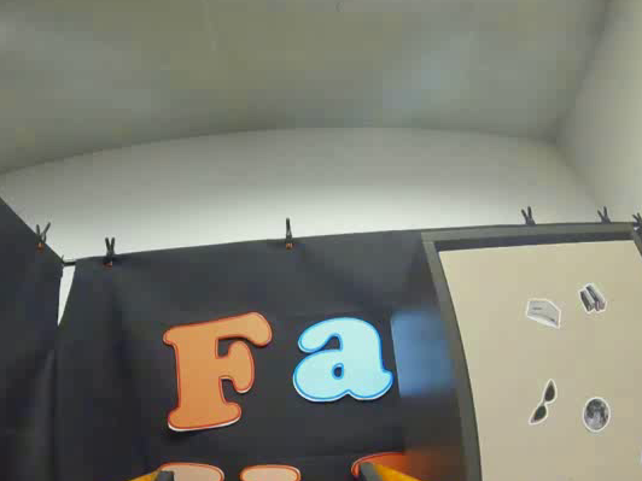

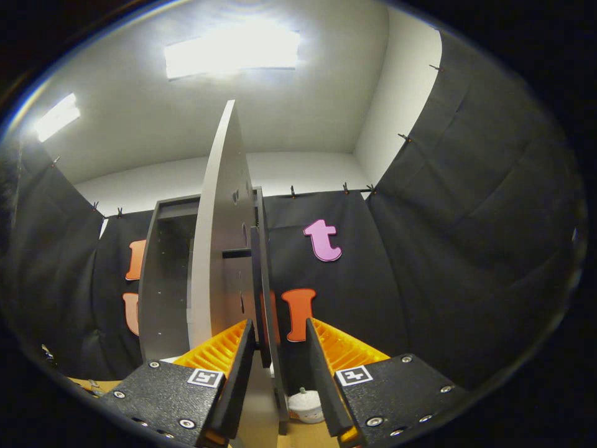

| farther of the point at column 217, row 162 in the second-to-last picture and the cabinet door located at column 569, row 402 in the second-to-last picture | point at column 217, row 162 in the second-to-last picture |
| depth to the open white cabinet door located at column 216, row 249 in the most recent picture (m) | 0.15 |
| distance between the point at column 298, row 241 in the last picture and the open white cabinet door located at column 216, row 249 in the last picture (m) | 0.97 |
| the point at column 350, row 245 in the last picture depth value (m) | 1.10 |
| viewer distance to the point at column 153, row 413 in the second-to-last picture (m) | 0.73 |
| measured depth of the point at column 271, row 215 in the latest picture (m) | 1.24 |
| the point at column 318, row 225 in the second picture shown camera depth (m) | 1.19 |
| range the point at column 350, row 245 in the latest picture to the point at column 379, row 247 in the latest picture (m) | 0.18 |
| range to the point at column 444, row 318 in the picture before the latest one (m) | 0.43 |
